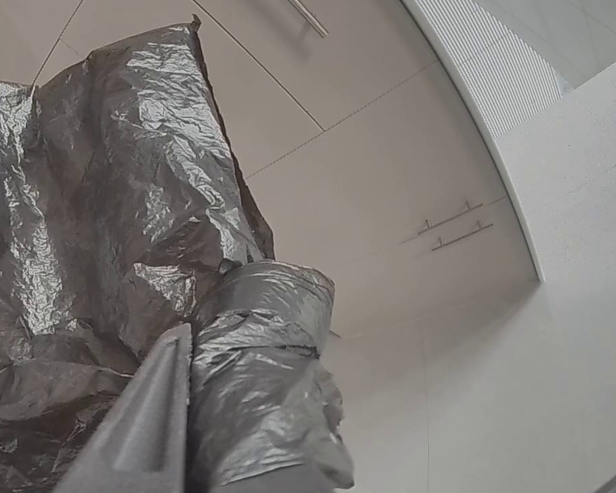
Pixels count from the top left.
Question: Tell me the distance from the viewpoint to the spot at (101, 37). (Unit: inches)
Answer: About 16.7 inches.

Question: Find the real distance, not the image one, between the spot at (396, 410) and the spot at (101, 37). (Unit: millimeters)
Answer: About 1198 millimeters.

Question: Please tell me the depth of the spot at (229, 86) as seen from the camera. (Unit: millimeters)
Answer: About 518 millimeters.

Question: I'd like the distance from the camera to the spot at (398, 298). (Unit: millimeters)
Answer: About 1070 millimeters.

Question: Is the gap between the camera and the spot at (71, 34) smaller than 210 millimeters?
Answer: No.

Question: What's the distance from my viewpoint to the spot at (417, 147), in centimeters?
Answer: About 62.6 centimeters.

